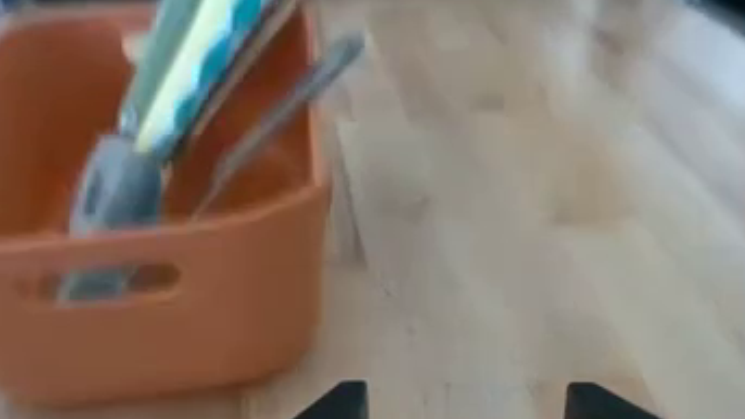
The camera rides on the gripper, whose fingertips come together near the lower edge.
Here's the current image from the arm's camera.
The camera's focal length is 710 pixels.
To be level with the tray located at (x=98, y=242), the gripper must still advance 9 centimetres.
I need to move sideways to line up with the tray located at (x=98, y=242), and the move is 9 centimetres to the left.
